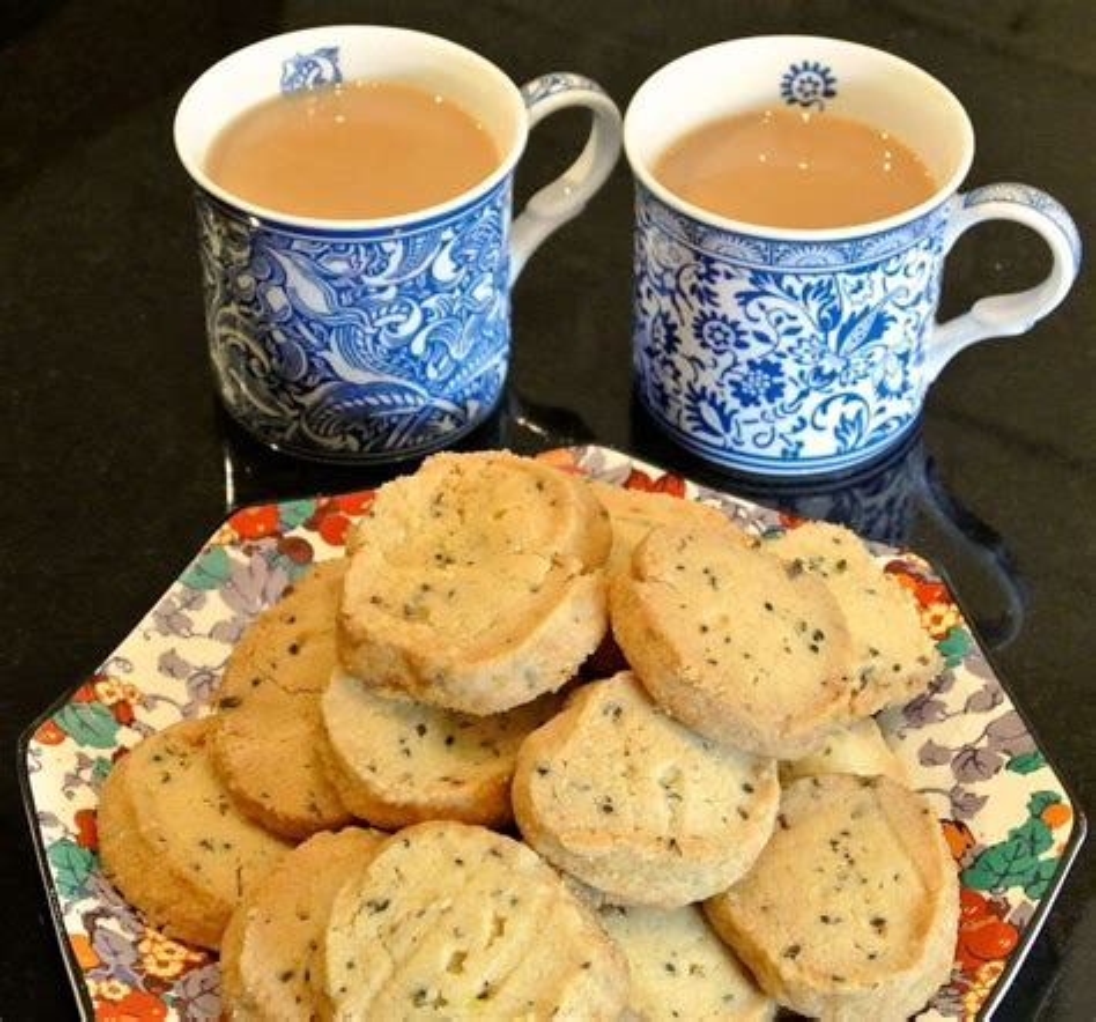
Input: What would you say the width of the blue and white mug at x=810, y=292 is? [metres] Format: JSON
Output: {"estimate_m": 0.095}
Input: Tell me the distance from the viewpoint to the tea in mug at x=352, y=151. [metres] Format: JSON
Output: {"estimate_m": 0.670}
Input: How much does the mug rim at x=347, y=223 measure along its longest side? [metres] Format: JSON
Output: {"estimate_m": 0.080}
